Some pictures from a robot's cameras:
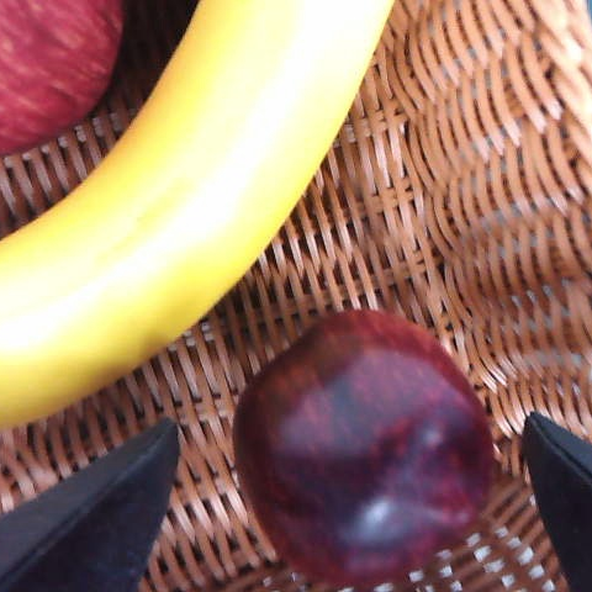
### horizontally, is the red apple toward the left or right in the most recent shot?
Left

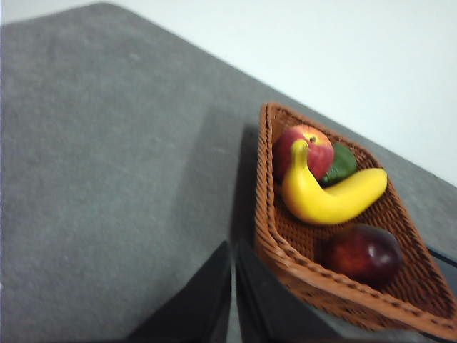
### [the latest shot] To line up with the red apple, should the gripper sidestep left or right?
Right

